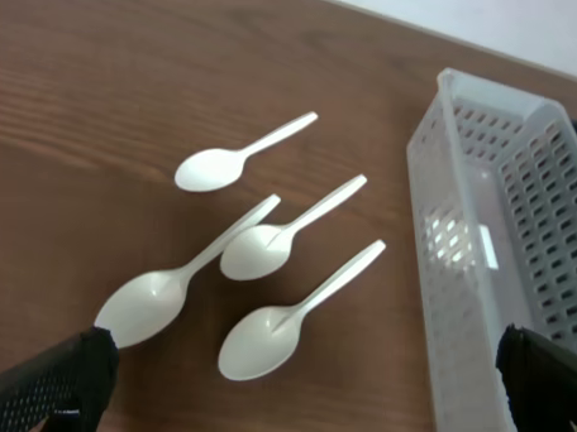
[request] What lateral offset do the fingertips have to make up to be aligned with the white container near (524, 255), in inches? Answer in a sentence.
[reply] I need to move sideways to line up with the white container near (524, 255), and the move is 7.9in right.
[request] L/R offset to the spoon near (142, 307) from the tips, in inches? Answer in a sentence.
[reply] Centering the tool tip on the spoon near (142, 307) calls for a sideways translation of 3.9in left.
[request] Can you tell me the distance from the gripper's fingers to the thin white utensil handle near (260, 211), in inches? Answer in a sentence.
[reply] From the end effector fingertips to the thin white utensil handle near (260, 211) it is 9.1in.
[request] How far to go forward till I'm level with the spoon near (142, 307), in inches? Answer in a sentence.
[reply] The axial distance from the jaws to the spoon near (142, 307) is 5.0in.
[request] How far forward must the end effector still travel before its fingertips draw even with the white container near (524, 255), in inches? Answer in a sentence.
[reply] The approach depth from the fingertips to the white container near (524, 255) is about 9.6in.
